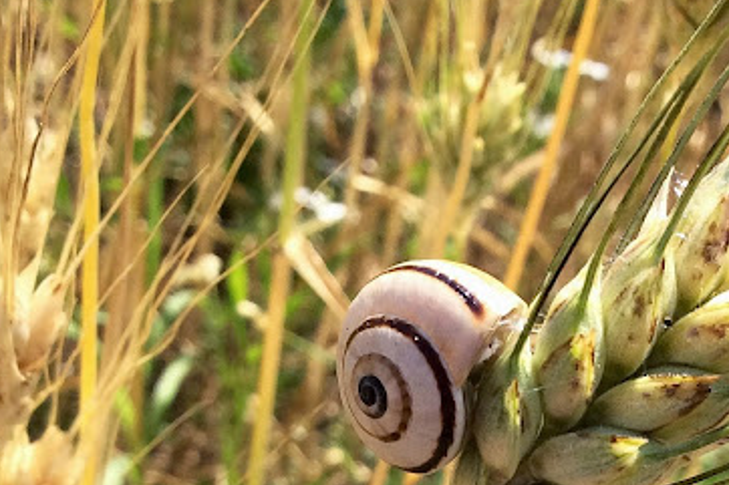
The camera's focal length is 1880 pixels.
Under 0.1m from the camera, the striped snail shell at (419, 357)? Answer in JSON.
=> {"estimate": false}
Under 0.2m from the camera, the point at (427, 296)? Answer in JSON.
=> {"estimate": true}
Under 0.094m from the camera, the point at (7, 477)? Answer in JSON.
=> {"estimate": false}
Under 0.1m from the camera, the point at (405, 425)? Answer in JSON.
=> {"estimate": false}
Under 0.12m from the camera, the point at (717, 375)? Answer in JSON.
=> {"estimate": false}
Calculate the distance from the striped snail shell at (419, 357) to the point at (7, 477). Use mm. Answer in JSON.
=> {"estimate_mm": 57}
